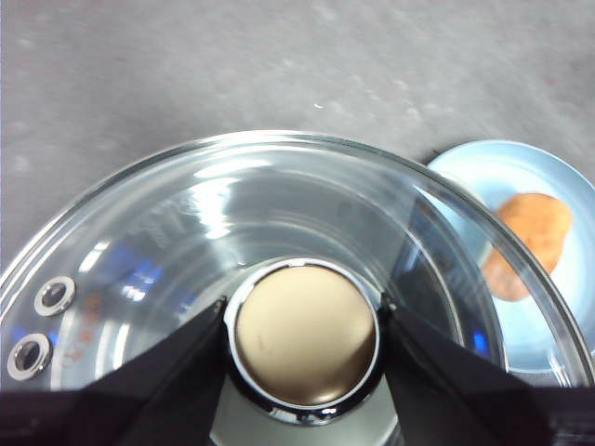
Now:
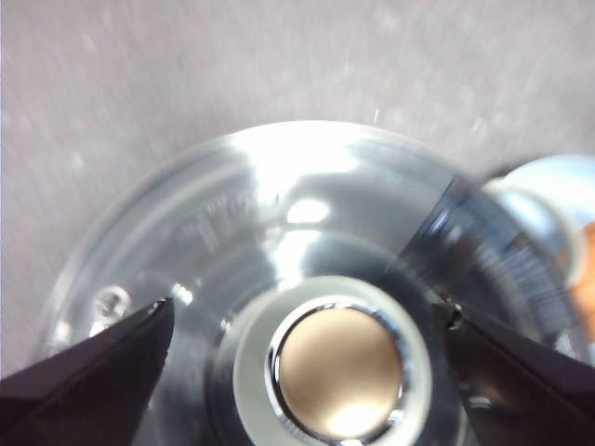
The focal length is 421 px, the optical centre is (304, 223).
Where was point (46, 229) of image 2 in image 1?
out of view
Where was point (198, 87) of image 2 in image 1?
[142, 86]
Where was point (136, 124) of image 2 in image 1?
[80, 125]
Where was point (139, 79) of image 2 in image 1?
[82, 79]
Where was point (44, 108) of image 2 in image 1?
out of view
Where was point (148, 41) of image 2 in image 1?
[88, 41]
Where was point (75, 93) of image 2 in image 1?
[16, 96]
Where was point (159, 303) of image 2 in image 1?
on the gripper
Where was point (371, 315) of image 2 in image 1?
moved
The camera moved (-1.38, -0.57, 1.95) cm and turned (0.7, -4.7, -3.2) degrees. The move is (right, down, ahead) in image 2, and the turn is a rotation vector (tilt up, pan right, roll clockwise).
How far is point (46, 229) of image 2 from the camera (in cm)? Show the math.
Match in image 1: out of view, so can't triangulate
Estimated depth ≈ 34.1 cm
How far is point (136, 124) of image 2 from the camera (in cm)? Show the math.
Match in image 1: (80, 125)
Lens distortion: small
With the camera's turn undone = (80, 125) rotated by (-0.7, 4.7, 3.2) degrees = (128, 123)
Shift in x = 128 - 136 = -8 px, too small to triangulate
Estimated depth ≈ 37.7 cm
